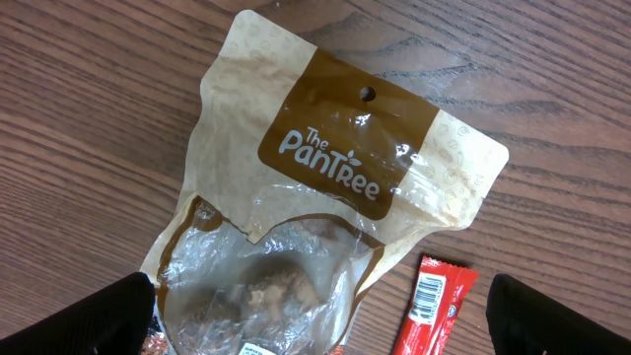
> How wide is the printed barcode near (x=430, y=285) from the gripper's point of view in inches?
0.6 inches
> Work out whether the printed barcode near (x=430, y=285) or the tan PanTree snack bag near (x=336, y=169) is the more distant one.
1. the printed barcode 2. the tan PanTree snack bag
1
> Measure the straight-line distance from the tan PanTree snack bag near (x=336, y=169) to the printed barcode near (x=430, y=285).
1. 5.9 inches 2. 3.8 inches 3. 2.4 inches
2
